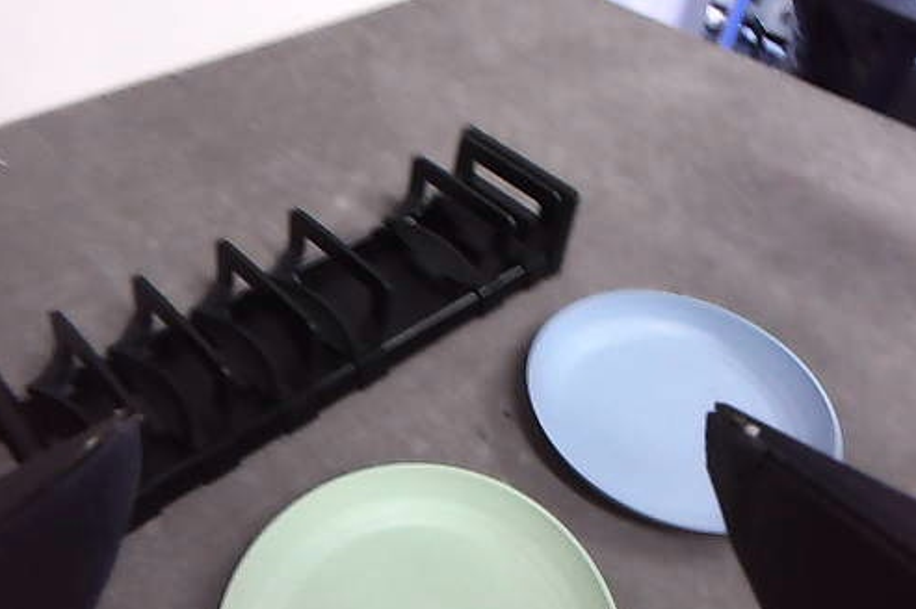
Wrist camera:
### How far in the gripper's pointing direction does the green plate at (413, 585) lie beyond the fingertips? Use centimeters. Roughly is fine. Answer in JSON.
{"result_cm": 25}

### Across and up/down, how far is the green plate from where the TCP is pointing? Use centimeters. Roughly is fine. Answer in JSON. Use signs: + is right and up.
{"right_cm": -1, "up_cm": -25}

